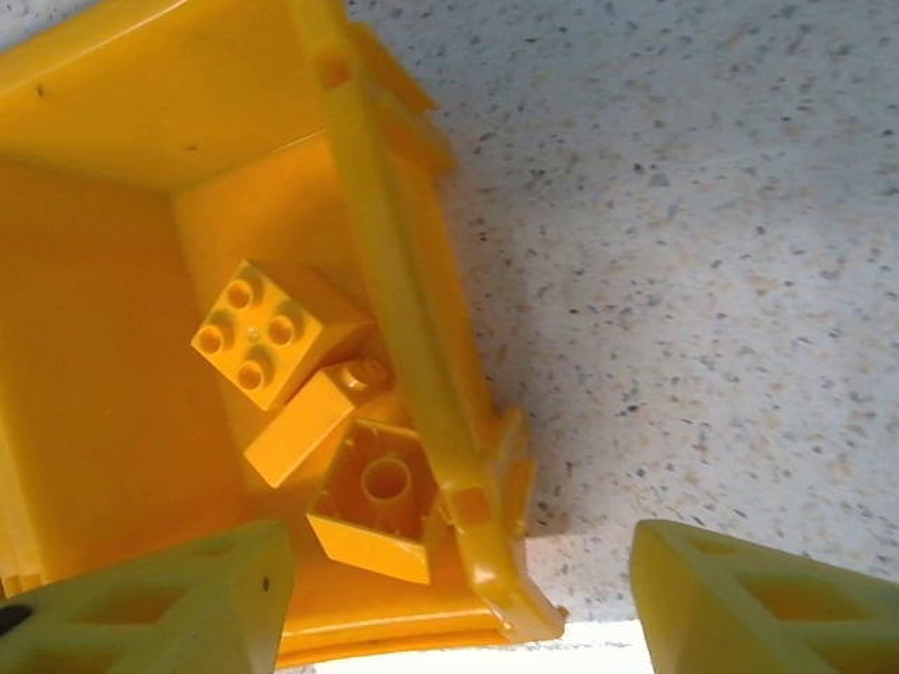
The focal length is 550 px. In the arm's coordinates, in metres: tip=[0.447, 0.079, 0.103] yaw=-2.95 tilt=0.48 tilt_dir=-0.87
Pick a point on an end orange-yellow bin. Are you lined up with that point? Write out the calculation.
End orange-yellow bin: at (394, 281)
Spot straight below the gripper: (475, 520)
Offset right in the image ~ -0.016 m
Offset up in the image ~ 0.046 m
Image right, in the arm's axes = (cos(yaw), sin(yaw)) = (cos(-2.95), sin(-2.95)) = (-0.982, -0.190)
Image up, in the arm's axes = (-sin(yaw), cos(yaw)) = (0.190, -0.982)
Move = offset right * image right + offset up * image up = -0.016 * (-0.982, -0.190) + 0.046 * (0.190, -0.982) = (0.024, -0.042) m
New position = tip + move = (0.447, 0.079) + (0.024, -0.042) = (0.471, 0.037) m
Distance to move = sqrt(0.024**2 + (-0.042)**2) = 0.048 m
Lined up (within 0.02 m)? 0.048 >= 0.02, so no
